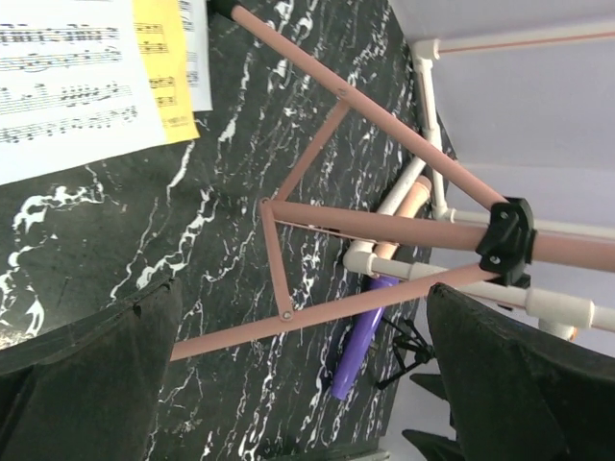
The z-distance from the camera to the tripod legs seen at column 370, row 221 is 36.0 cm.
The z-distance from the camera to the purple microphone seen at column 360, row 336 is 68.2 cm.
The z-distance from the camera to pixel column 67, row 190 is 29.7 cm.
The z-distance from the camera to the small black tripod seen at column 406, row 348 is 82.1 cm.
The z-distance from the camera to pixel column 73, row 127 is 28.9 cm.
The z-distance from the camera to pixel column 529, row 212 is 28.4 cm.
